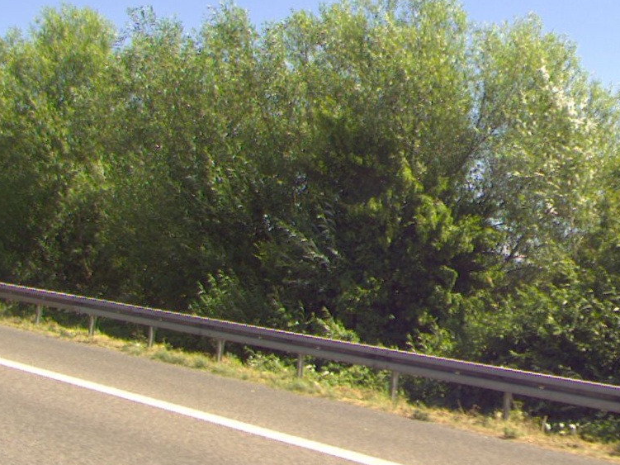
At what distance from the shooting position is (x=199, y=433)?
806 centimetres

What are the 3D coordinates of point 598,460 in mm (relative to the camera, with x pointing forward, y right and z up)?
(8639, 3227, -2469)

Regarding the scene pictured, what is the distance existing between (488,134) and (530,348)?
238 inches

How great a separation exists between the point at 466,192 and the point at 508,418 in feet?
38.6

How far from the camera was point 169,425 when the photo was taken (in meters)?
8.29

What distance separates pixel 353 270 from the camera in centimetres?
1755

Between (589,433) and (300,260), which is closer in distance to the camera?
(589,433)

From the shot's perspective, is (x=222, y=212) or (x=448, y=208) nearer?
(x=448, y=208)

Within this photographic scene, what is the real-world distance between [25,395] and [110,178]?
1448cm

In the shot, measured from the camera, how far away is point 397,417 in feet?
34.7

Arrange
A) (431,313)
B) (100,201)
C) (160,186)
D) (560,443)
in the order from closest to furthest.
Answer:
1. (560,443)
2. (431,313)
3. (160,186)
4. (100,201)

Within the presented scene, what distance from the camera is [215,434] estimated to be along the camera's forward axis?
26.9ft

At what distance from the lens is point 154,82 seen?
2127 centimetres

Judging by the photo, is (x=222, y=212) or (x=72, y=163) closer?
(x=222, y=212)

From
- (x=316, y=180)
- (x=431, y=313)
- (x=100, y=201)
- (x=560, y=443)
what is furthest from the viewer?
(x=100, y=201)

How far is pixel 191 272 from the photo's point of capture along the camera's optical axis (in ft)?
65.0

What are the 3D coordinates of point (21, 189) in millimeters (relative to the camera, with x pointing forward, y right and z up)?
(27122, -8495, 1137)

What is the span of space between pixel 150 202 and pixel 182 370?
8856 mm

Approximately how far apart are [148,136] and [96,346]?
638cm

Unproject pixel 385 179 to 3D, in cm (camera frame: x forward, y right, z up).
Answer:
(1799, 168, 110)

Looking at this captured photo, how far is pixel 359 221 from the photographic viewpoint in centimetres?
1786

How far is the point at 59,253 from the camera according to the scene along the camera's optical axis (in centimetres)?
2680

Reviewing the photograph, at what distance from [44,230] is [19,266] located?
48.7 inches
